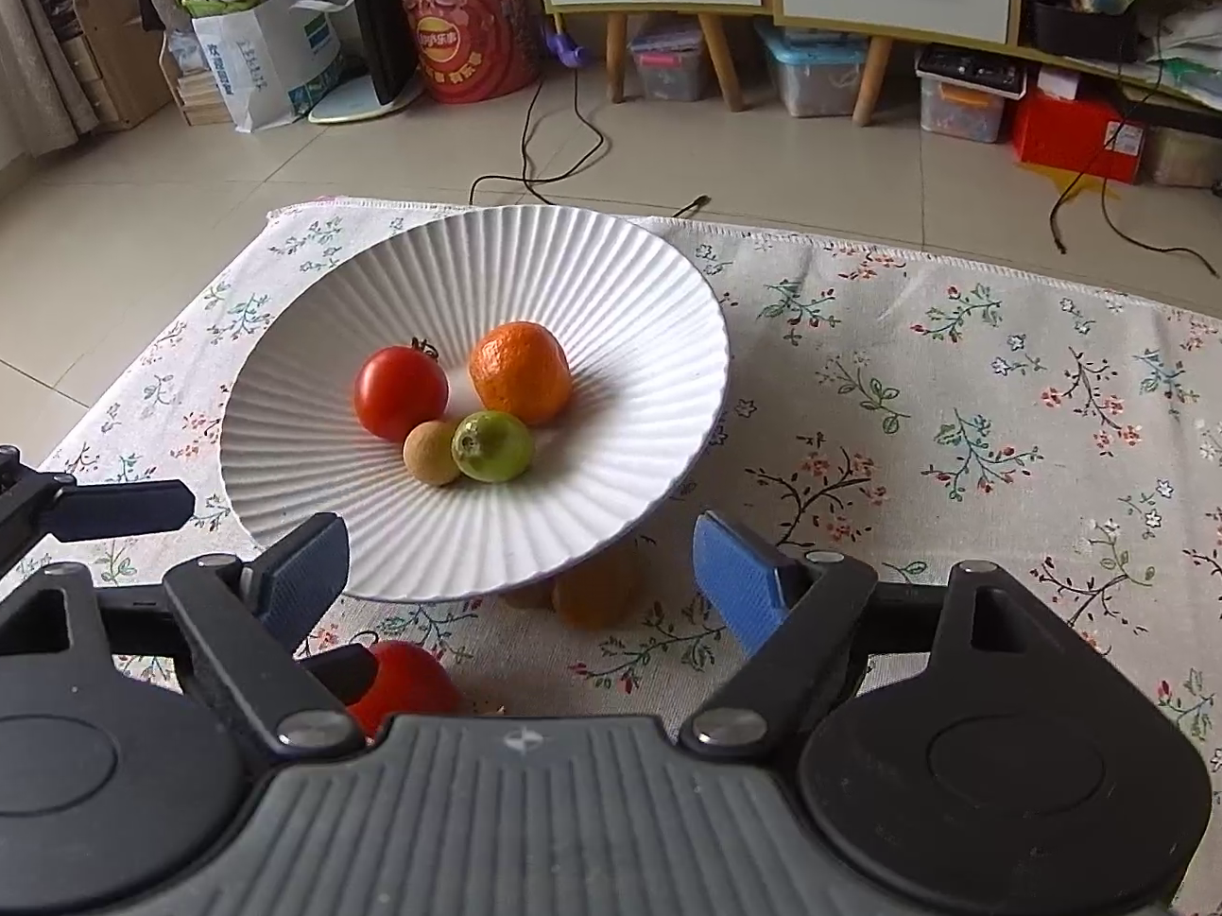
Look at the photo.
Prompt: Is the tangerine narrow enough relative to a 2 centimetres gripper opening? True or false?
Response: false

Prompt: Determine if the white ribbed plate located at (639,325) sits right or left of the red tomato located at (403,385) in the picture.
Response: right

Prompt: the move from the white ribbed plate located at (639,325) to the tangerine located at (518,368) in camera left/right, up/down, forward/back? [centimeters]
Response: 5.0 to the left; 1.7 down; 2.2 back

